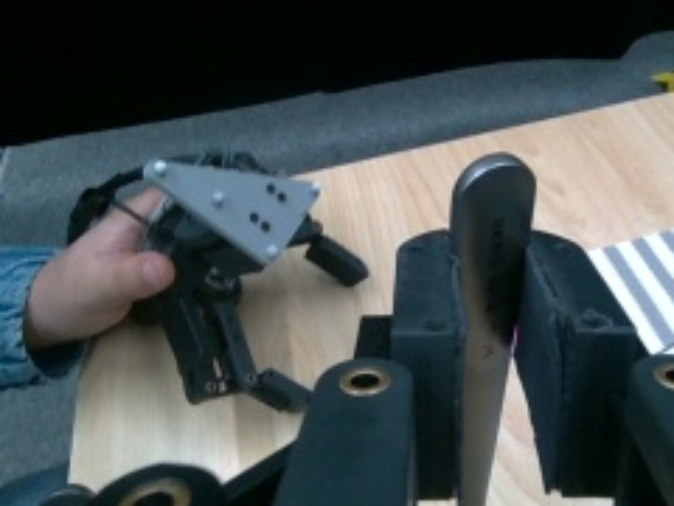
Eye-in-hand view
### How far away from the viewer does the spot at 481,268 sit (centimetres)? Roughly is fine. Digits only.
10

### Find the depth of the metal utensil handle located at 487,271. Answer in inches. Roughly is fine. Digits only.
4

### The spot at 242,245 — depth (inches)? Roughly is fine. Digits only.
12

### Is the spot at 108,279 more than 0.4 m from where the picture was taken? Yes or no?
no

